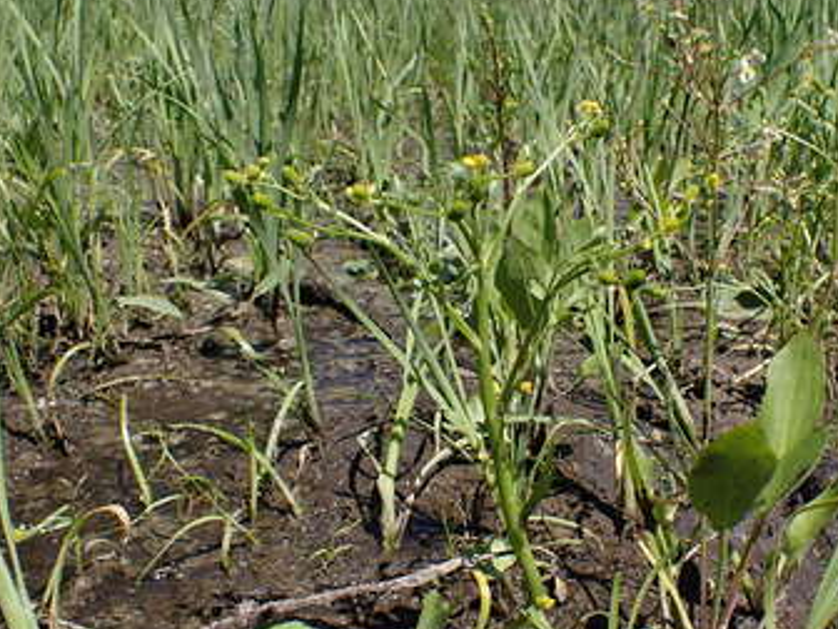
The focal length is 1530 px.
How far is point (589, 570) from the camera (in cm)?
96.7
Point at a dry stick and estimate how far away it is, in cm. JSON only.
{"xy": [290, 610], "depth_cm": 88.7}
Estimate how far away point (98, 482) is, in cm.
106.2
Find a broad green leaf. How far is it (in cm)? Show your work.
Pixel: (794, 395)
Endpoints: (779, 458), (806, 333)
Size in the image = sqrt((806 - 779)**2 + (458 - 333)**2) = 128 px
True size ~ 6.7 cm
Depth = focal length * true size / size in the image = 1530 * 6.7 / 128 = 80.1 cm
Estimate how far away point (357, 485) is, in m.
1.065
